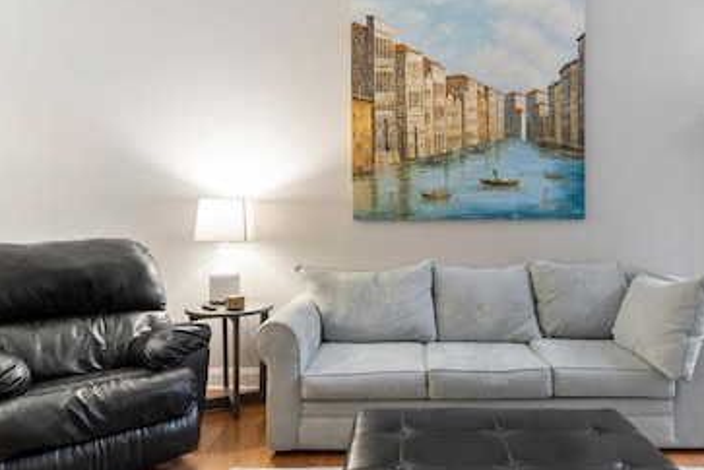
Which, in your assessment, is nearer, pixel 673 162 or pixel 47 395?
pixel 47 395

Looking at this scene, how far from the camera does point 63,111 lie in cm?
409

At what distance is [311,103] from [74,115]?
1525 millimetres

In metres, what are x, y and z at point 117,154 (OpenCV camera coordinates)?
(-1.49, -0.53, 4.07)

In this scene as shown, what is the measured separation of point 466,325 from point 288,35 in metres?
2.13

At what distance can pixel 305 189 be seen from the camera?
3.95 metres

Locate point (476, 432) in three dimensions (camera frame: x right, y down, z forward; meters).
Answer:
(0.45, 0.70, 2.19)

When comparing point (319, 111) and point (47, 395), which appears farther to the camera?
point (319, 111)

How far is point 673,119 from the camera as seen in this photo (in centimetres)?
368

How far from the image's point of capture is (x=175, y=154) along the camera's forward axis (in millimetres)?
4030

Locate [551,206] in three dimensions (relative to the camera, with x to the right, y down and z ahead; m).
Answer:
(1.28, -0.18, 3.76)

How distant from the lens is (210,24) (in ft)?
12.9

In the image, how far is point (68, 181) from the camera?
412 centimetres

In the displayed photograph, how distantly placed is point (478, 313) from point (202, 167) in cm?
197

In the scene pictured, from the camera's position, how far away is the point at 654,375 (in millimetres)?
2868

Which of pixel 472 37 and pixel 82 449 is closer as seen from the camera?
pixel 82 449

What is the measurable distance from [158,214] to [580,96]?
2.82 m

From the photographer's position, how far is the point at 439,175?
3825 mm

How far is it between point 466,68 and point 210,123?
1.68 meters

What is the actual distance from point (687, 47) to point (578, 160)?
102 centimetres

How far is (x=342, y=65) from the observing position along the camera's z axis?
12.7ft
